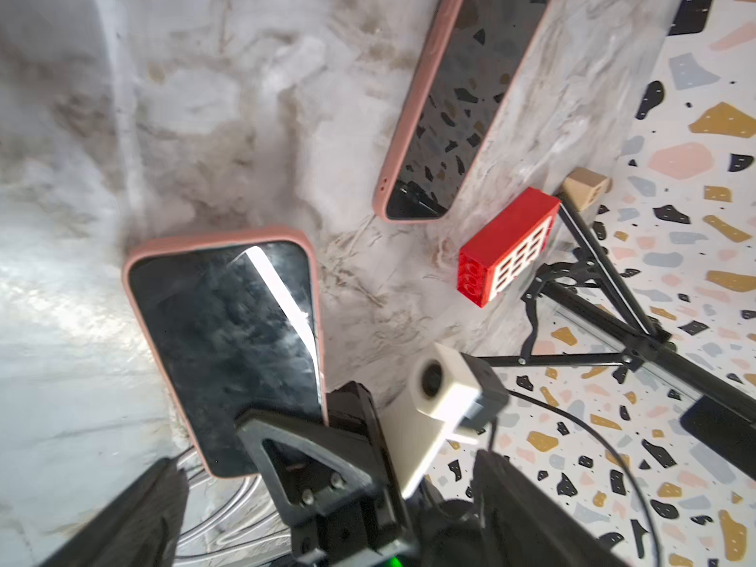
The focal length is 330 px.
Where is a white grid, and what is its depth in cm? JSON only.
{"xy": [529, 247], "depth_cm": 31.4}
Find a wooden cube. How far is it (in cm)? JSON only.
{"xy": [584, 186], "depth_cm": 35.1}
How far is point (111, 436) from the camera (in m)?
0.177
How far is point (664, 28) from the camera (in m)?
0.303
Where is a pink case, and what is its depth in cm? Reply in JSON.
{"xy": [219, 241], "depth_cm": 11.9}
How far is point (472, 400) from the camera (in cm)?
17.2
